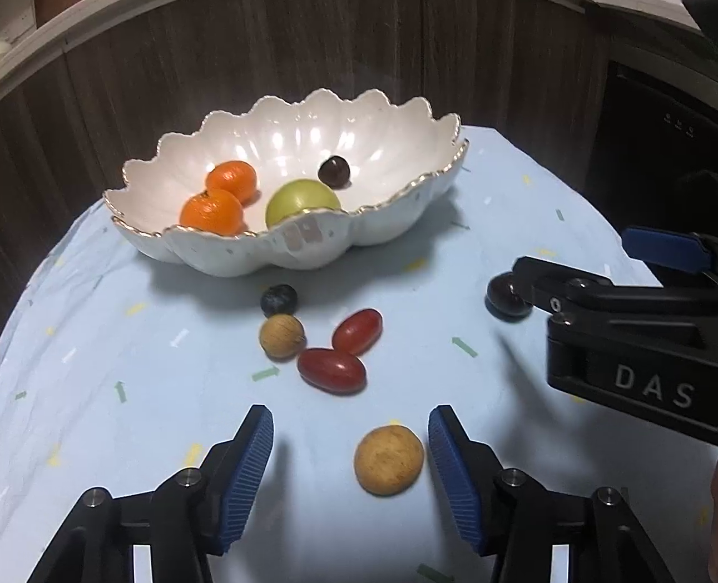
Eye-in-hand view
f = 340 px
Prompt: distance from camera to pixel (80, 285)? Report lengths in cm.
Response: approx. 22.4 cm

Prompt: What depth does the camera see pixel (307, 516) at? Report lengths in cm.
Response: approx. 11.2 cm

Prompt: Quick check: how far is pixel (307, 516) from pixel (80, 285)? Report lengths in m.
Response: approx. 0.266 m

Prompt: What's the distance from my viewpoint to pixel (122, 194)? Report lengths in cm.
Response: approx. 21.6 cm

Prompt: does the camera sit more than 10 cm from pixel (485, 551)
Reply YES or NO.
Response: NO

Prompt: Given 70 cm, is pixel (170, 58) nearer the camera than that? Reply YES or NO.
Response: YES

